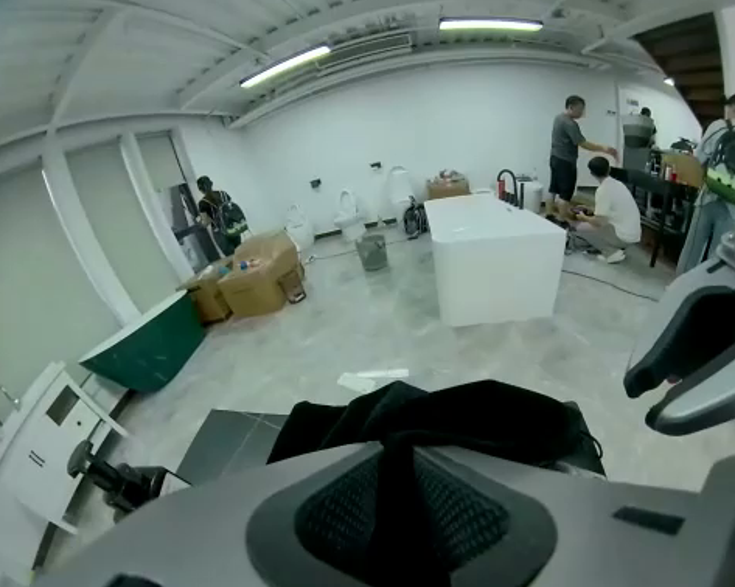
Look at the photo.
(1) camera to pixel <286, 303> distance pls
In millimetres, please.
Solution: Looks like 2429mm.
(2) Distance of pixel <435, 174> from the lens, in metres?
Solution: Maybe 3.660m.
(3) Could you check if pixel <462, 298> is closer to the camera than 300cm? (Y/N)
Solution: Y
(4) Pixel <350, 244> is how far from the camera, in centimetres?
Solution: Around 368.0cm.
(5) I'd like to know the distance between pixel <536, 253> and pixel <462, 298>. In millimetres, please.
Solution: The distance is about 517mm.
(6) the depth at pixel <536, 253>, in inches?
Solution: Looks like 45.1in.
